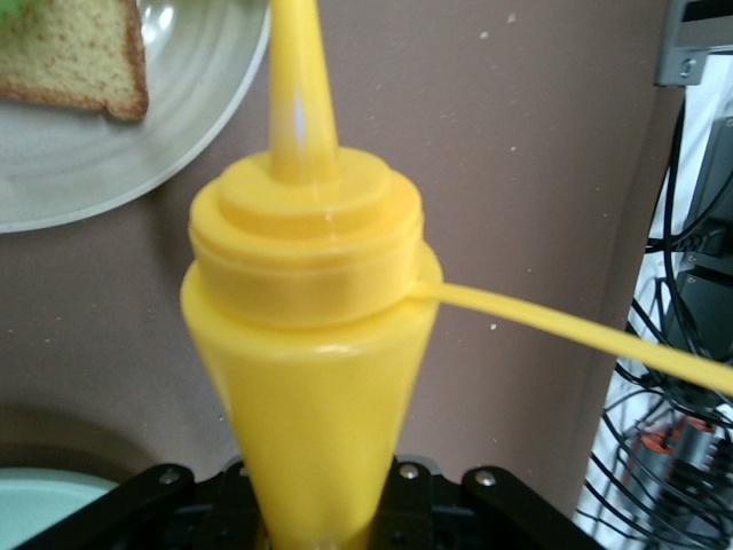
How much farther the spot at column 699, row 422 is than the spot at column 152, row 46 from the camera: 31 cm.
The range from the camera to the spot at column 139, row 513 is 10 cm.
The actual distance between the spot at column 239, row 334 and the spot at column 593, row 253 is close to 33 cm.
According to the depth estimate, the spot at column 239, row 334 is 7 cm from the camera.
